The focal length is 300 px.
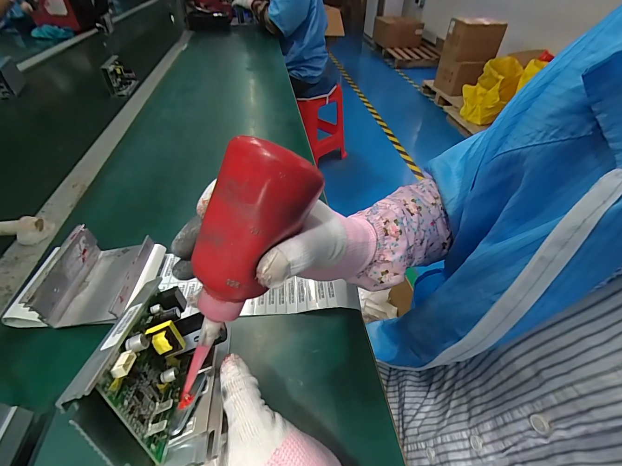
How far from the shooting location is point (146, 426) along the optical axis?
0.586ft

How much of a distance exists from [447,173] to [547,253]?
0.189 m

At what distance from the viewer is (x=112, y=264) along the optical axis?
380 millimetres

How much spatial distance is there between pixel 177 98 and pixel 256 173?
83.4 cm

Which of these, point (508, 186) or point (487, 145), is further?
point (487, 145)

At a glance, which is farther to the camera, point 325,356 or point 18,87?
point 18,87

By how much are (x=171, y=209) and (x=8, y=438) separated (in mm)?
329

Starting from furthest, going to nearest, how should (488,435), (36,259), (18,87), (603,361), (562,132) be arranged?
(18,87), (36,259), (488,435), (562,132), (603,361)

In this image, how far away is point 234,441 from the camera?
184 mm

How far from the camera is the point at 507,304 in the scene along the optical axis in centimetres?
20.3

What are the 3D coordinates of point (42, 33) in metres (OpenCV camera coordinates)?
(-1.249, -0.925, 1.397)

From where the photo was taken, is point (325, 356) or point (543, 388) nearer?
point (543, 388)

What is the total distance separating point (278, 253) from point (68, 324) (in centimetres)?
28.8

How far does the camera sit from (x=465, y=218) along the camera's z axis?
292 mm

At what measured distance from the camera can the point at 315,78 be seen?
5.727 feet

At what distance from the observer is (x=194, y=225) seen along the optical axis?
200mm

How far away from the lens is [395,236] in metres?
0.284

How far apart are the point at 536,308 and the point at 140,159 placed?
650 mm

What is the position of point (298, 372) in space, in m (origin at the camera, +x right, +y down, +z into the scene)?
(-0.012, 0.139, 0.301)

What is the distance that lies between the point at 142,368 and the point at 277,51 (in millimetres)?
1708

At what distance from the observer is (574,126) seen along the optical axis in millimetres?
190

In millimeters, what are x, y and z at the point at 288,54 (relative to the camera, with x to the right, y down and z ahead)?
(-119, -949, 1596)

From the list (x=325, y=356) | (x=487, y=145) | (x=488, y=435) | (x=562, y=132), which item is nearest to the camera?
(x=562, y=132)
